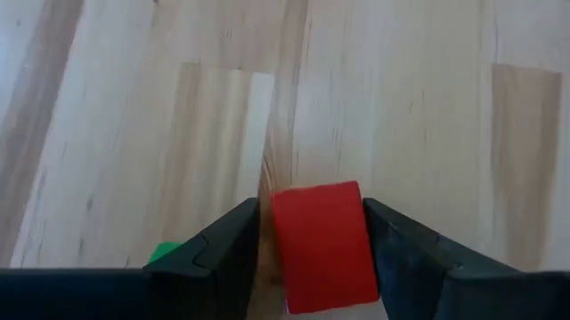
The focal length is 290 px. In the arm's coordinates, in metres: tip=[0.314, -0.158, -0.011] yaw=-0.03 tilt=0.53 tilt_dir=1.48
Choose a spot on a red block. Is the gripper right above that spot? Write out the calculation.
Red block: pixel (322, 244)
Going straight down, the gripper lands at: (313, 212)
Error right in the picture ≈ 0.000 m
Error up in the picture ≈ -0.011 m
Picture right, in the arm's axes = (cos(yaw), sin(yaw)) = (cos(-0.03), sin(-0.03)) = (1.000, -0.030)
Picture up, in the arm's axes = (-sin(yaw), cos(yaw)) = (0.030, 1.000)
Move = error right × picture right + error up × picture up = 0.000 × (1.000, -0.030) + (-0.011) × (0.030, 1.000) = (0.000, -0.011) m
Goal = tip + move = (0.314, -0.158) + (0.000, -0.011) = (0.314, -0.169) m
Distance to move = √(0.000² + (-0.011)²) = 0.011 m
Lined up (within 0.02 m)? 0.011 < 0.02, so yes
